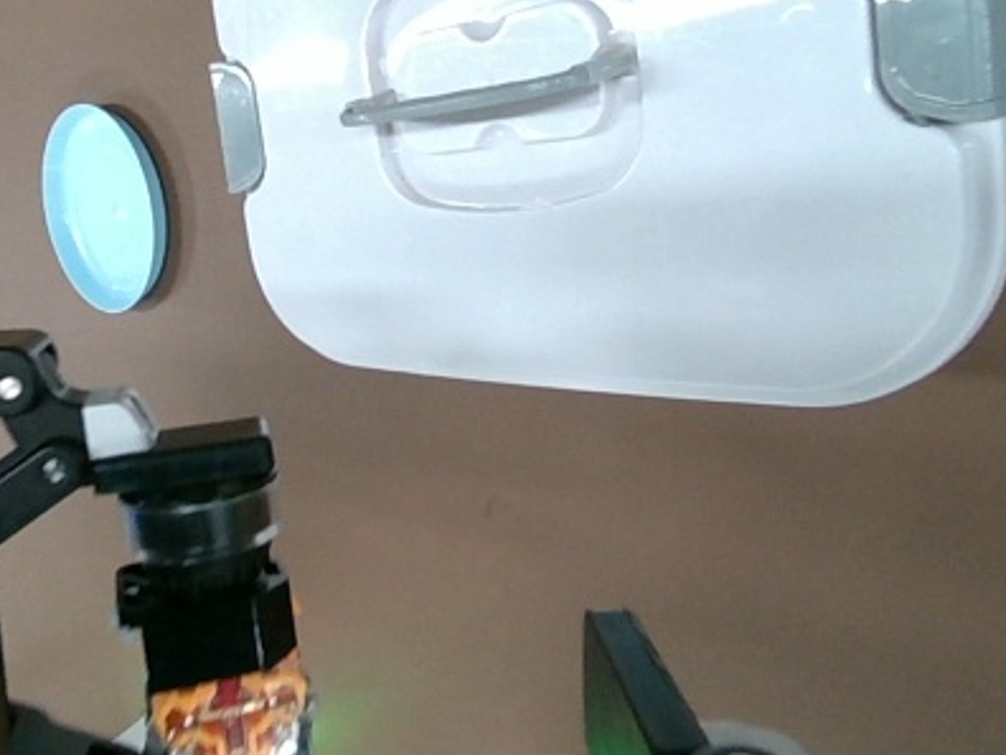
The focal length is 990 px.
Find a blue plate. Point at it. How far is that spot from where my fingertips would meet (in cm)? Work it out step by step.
Where the fingertips would meet: at (294, 631), depth ≈ 16.4 cm
Blue plate: at (102, 181), depth ≈ 84.6 cm
Forward = object depth − fingertip depth = 84.6 − 16.4 = 68.2 cm
Right of the fingertips ≈ -20.9 cm
Down from the fingertips ≈ -13.9 cm
Distance = √(forward² + right² + down²) = √(68.2² + (-20.9)² + (-13.9)²) = 72.7 cm
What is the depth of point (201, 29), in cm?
73.5
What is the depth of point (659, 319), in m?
0.344
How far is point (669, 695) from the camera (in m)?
0.122
